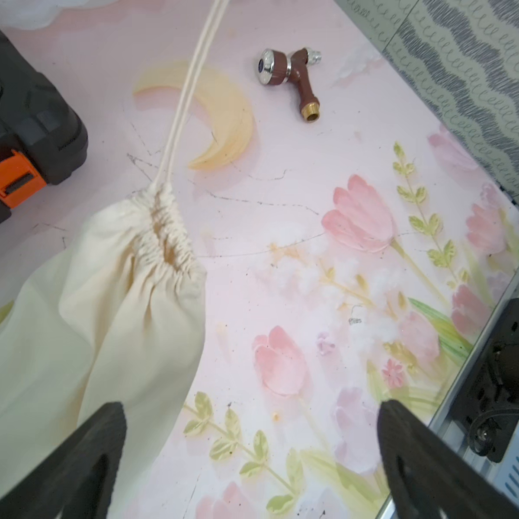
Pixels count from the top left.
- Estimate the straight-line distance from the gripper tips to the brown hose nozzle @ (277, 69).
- Something like 399mm.
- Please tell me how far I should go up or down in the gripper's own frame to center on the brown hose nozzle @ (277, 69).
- Move the gripper 116mm up.
